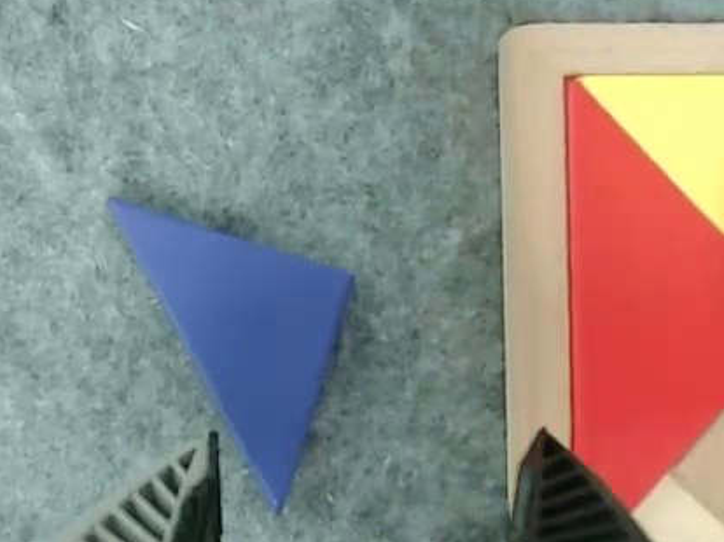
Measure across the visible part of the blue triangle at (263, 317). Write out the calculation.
Physical size ≈ 3.3 cm
Edge pixels: (192, 356), (347, 271)
Apparent size = √((347 − 192)² + (356 − 271)²) = 177 px
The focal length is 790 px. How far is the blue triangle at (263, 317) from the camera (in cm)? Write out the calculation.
Distance = focal length × physical size / apparent size = 790 × 3.3 / 177 = 14.7 cm
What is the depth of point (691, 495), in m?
0.166
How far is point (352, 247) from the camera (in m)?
0.159
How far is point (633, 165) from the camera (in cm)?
15.6
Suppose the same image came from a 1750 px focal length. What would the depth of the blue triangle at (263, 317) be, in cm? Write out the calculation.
Distance = focal length × physical size / apparent size = 1750 × 3.3 / 177 = 32.6 cm
